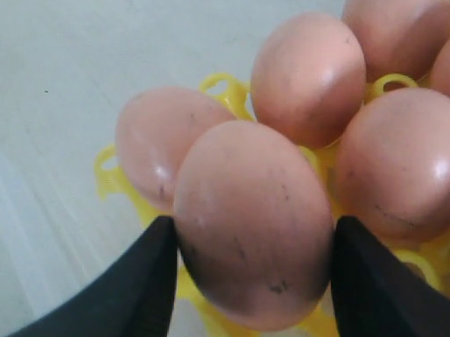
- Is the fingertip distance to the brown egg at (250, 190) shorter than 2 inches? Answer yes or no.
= Yes.
